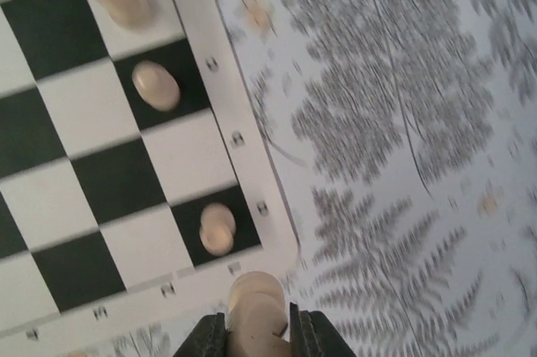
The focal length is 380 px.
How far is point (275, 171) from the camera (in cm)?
19.4
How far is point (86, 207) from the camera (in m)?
0.188
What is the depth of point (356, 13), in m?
0.184
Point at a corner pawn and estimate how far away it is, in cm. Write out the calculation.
Location: (217, 228)
Opposite edges: (217, 202), (217, 256)
Apparent size = 256 - 202 = 54 px
Physical size: about 2.7 cm
Distance = focal length * physical size / apparent size = 380 * 2.7 / 54 = 19.0 cm
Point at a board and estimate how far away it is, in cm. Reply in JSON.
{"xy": [89, 105], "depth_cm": 18.0}
